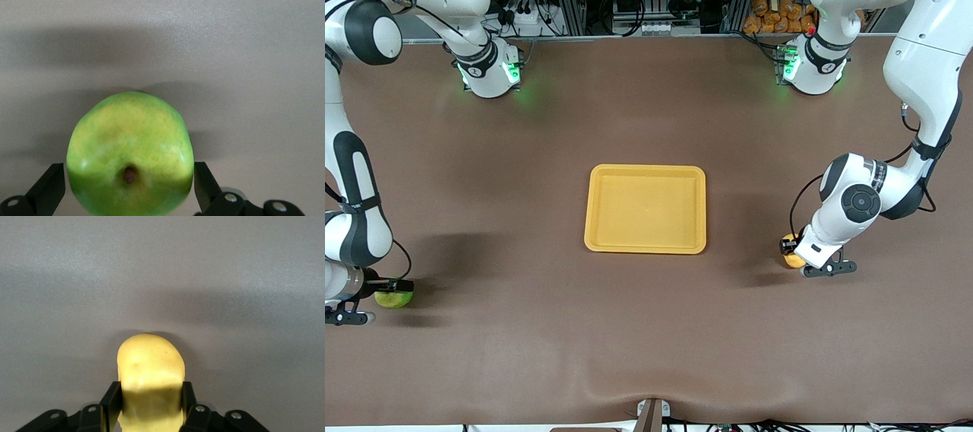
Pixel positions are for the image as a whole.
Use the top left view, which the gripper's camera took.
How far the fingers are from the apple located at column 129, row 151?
about 5.1 cm
